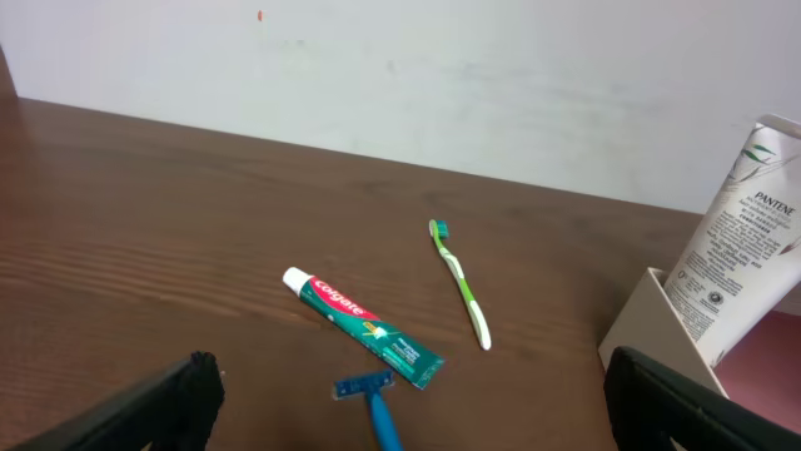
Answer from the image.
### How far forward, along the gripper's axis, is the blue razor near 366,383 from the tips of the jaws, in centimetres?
13.3 cm

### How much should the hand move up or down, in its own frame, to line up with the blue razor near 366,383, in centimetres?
down: 14.9 cm

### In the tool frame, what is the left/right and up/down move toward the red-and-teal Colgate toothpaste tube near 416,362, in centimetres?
right: 0.9 cm, down: 14.4 cm

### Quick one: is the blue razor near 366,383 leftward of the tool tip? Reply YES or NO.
YES

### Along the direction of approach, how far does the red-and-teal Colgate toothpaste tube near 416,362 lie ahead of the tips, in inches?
5.9 in

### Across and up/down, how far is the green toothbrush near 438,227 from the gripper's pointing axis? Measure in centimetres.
right: 3.8 cm, down: 12.8 cm

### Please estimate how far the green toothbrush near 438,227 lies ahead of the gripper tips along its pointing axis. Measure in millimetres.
336 mm

